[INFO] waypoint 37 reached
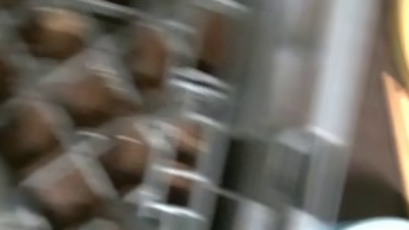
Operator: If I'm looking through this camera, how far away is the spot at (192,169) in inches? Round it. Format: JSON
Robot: {"value_in": 10}
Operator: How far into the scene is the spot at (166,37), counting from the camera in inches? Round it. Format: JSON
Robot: {"value_in": 10}
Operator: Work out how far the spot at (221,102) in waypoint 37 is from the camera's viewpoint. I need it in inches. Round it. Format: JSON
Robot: {"value_in": 10}
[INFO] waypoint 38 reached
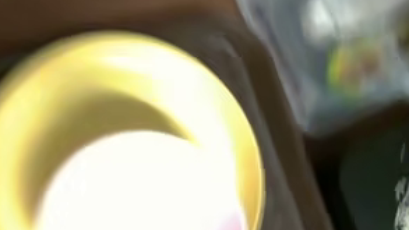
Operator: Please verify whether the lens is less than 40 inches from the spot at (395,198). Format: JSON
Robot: {"value": true}
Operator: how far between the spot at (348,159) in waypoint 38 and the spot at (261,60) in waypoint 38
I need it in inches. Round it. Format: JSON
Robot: {"value_in": 4}
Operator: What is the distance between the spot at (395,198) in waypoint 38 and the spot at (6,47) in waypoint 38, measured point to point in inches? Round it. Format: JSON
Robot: {"value_in": 12}
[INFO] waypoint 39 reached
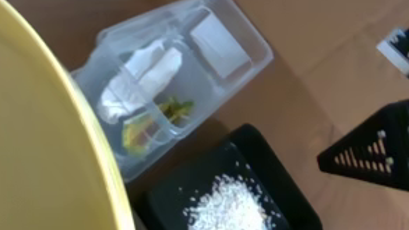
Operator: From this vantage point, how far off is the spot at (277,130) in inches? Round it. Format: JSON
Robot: {"value_in": 32}
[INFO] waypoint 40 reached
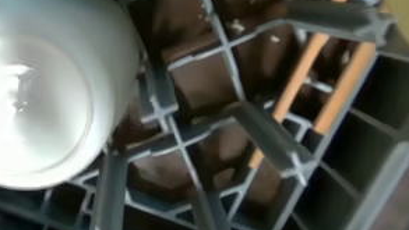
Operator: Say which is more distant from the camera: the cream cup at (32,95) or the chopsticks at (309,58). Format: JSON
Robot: {"value": "chopsticks"}
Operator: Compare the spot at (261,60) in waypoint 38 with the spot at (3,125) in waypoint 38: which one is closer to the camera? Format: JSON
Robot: {"value": "spot at (3,125) in waypoint 38"}
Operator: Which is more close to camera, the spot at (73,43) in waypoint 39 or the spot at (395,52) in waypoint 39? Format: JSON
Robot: {"value": "spot at (395,52) in waypoint 39"}
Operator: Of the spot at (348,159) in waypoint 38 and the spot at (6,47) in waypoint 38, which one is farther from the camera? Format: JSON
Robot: {"value": "spot at (348,159) in waypoint 38"}
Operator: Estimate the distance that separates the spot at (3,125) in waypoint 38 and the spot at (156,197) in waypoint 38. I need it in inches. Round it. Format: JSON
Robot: {"value_in": 4}
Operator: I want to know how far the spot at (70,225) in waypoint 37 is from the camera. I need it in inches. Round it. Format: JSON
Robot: {"value_in": 9}
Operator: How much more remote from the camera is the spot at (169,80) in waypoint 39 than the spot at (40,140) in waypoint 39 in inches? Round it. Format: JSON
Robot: {"value_in": 20}
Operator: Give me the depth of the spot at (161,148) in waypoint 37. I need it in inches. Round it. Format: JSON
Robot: {"value_in": 10}
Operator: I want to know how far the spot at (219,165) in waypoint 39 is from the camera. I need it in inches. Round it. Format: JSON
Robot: {"value_in": 25}
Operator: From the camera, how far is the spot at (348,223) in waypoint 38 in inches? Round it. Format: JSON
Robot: {"value_in": 13}
